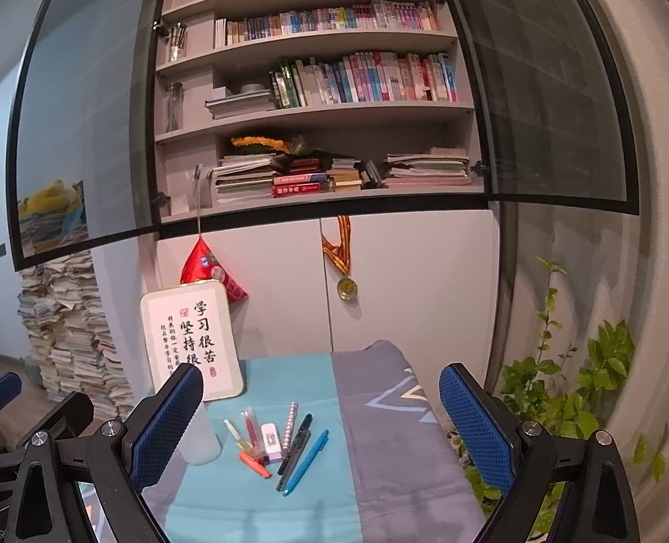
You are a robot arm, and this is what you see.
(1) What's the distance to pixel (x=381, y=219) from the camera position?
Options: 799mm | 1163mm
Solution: 799mm
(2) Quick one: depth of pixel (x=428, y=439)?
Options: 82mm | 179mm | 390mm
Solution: 390mm
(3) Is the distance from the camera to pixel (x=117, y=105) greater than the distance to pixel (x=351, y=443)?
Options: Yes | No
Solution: Yes
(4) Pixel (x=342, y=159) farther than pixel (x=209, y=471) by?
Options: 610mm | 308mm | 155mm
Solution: 610mm
